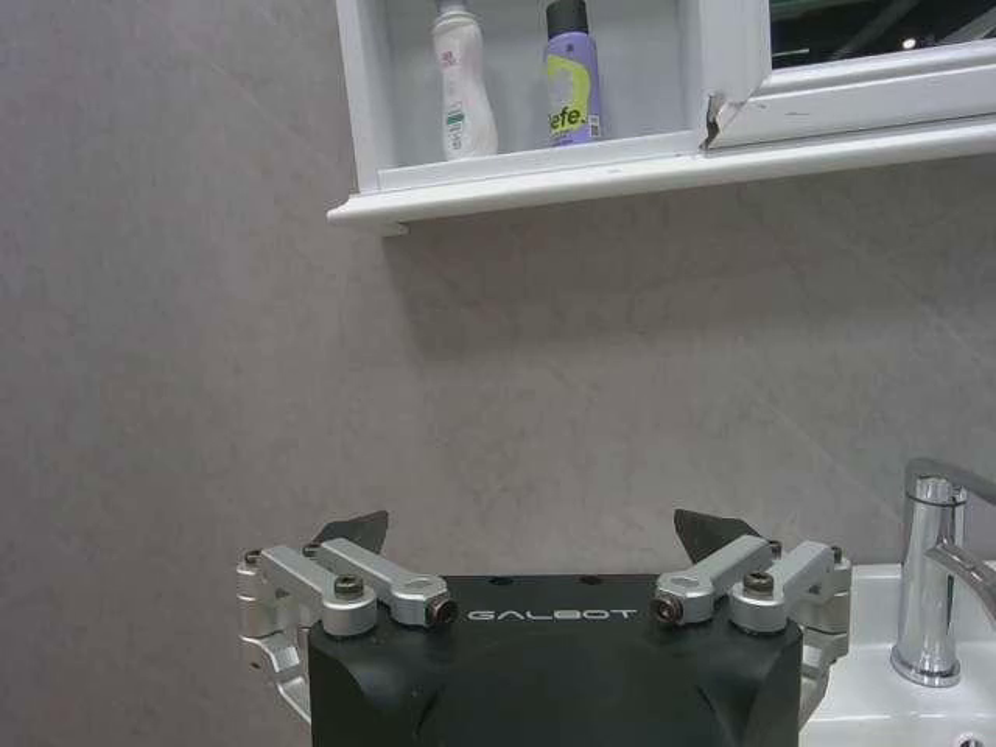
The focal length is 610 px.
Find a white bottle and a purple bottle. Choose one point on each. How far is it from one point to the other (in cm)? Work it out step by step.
White bottle: at (469, 117), depth ≈ 50.5 cm
Purple bottle: at (571, 55), depth ≈ 49.0 cm
Offset in the image plane ≈ 9.5 cm
Depth offset = 50.5 - 49.0 = 1.5 cm
Distance = √(offset in the image plane² + depth offset²) = √(9.5² + 1.5²) = 9.6 cm
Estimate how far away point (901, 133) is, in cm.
43.5
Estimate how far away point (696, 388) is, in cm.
58.8
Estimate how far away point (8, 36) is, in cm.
62.4
